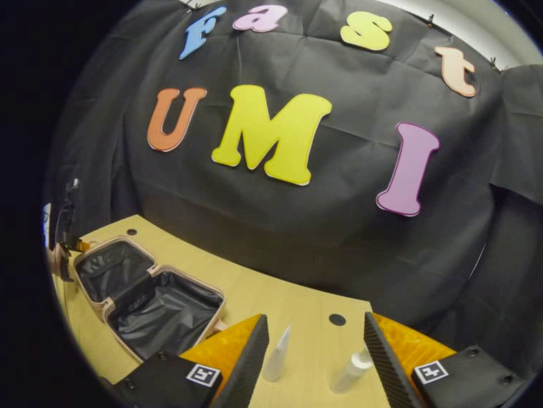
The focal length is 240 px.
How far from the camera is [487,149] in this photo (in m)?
0.56

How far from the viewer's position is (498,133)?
537 mm

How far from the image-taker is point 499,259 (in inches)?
21.09

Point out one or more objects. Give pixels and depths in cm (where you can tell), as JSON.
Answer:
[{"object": "white pump bottle", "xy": [350, 373], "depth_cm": 30.3}, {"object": "white tube", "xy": [275, 353]}, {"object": "suitcase", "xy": [157, 297]}]

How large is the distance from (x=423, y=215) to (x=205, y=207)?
77.0 cm

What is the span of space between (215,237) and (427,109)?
922 mm

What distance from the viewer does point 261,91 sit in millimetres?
728

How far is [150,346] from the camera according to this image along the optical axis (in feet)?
1.15

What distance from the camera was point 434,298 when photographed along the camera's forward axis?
69.7cm

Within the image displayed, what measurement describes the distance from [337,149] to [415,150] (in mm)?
255

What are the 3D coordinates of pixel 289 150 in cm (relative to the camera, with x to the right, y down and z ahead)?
(5.3, -19.6, 74.4)

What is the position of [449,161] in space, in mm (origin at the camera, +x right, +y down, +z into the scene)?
(577, -185, 611)

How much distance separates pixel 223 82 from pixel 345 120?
0.46 m

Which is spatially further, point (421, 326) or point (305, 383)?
point (421, 326)

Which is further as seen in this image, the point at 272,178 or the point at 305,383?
the point at 272,178

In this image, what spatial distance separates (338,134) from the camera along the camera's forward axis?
0.70 metres

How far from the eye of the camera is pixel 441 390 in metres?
0.04

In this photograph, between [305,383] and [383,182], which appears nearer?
[305,383]
